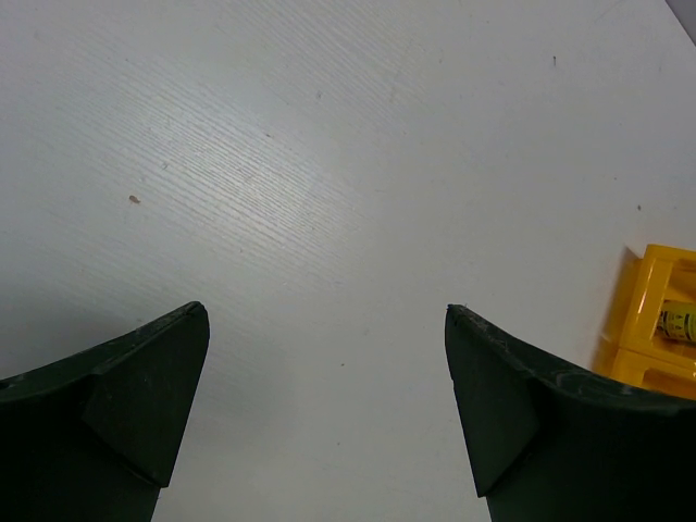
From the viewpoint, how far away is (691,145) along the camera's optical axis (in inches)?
20.54

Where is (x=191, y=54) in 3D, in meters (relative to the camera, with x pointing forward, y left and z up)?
(0.282, 0.099, 0.140)

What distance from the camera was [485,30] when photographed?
380mm

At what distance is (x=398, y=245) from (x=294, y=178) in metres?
0.104

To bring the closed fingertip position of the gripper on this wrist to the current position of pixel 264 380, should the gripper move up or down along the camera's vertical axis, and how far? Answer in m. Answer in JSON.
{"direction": "down", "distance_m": 0.069}

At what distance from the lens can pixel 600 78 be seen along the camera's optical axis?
447 millimetres

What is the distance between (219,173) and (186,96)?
0.177 feet

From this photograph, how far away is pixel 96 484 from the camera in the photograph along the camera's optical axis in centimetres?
8.2

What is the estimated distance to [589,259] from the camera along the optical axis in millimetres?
461

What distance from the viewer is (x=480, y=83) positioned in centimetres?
38.2

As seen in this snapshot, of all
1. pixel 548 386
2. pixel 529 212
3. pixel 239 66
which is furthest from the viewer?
pixel 529 212

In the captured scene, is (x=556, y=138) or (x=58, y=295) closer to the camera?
(x=58, y=295)

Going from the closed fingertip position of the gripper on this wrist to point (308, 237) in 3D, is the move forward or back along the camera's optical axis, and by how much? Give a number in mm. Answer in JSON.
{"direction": "forward", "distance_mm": 176}

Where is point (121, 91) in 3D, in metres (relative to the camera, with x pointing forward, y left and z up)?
(0.267, 0.138, 0.109)

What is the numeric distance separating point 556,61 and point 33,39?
1.427 ft

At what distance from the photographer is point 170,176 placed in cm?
28.3

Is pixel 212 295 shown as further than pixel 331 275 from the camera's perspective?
No

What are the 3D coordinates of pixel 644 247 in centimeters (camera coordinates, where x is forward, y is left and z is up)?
(50.0, -36.1, 2.1)

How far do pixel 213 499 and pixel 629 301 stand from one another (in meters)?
0.486

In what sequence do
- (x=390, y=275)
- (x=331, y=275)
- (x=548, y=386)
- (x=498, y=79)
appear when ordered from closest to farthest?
1. (x=548, y=386)
2. (x=331, y=275)
3. (x=390, y=275)
4. (x=498, y=79)

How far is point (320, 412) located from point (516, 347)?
10.44 inches

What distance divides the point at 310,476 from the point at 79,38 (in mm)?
346

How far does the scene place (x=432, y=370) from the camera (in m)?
0.384

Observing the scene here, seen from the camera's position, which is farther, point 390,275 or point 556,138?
point 556,138

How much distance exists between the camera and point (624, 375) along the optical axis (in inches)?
17.49

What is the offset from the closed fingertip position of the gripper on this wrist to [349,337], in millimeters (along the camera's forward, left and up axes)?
(197, -13, -42)

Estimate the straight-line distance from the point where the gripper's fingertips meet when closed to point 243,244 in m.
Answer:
0.172
